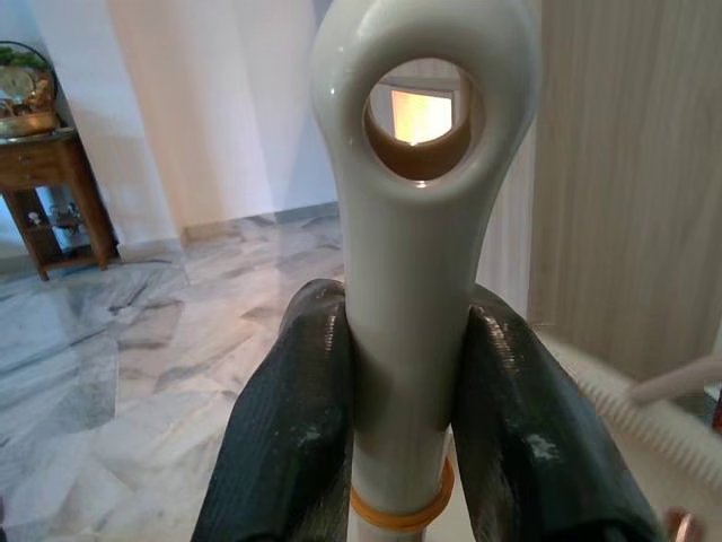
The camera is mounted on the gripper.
**Question:** How far apart, point to point, are the surface at 665,216 and the surface at 675,197 (mm)?
**Answer:** About 36 mm.

**Question:** Is the surface at 451,325 in excess of 50 mm from the lens? Write 1 for yes and 0 for no.
**Answer:** 1

**Question:** Compute the depth of the surface at 386,524 in camera coordinates. In mm, please.
**Answer:** About 95 mm.

